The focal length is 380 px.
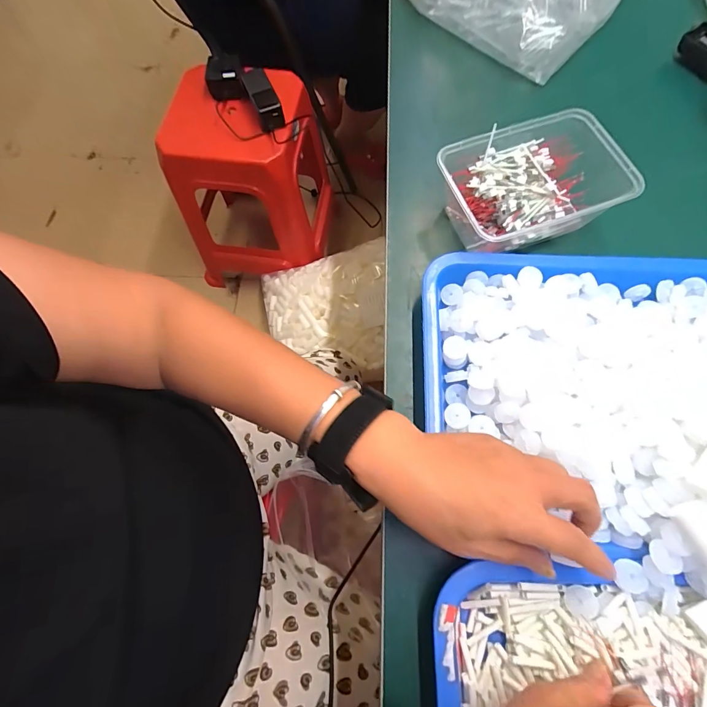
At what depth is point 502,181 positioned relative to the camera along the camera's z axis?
14.80 inches

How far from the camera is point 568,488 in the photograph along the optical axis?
0.23 meters

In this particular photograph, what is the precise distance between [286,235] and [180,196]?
0.962ft

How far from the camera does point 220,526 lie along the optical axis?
16.43 inches

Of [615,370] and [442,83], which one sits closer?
[615,370]

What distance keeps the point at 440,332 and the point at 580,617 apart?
0.774ft

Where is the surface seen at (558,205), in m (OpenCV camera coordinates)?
(0.213, -0.154, 0.391)

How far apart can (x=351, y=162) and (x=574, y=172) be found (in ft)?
4.20

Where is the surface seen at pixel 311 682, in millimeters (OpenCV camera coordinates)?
(-47, 364, 416)

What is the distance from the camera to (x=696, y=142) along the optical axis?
0.50m

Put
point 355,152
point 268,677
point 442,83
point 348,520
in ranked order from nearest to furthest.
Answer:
point 268,677
point 442,83
point 348,520
point 355,152

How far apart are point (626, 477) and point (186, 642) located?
0.39 metres

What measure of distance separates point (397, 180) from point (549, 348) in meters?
0.26

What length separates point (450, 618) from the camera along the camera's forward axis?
26.0 centimetres

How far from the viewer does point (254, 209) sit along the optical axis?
142.6cm

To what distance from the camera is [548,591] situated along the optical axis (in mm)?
277

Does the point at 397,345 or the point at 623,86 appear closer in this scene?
the point at 397,345

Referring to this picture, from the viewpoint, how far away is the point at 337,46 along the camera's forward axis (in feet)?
3.92

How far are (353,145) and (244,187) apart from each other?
74.0 cm

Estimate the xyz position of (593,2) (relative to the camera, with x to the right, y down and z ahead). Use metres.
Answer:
(0.327, -0.478, 0.512)

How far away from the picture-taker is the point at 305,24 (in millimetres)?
1107

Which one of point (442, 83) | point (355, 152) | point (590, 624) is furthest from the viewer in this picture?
point (355, 152)
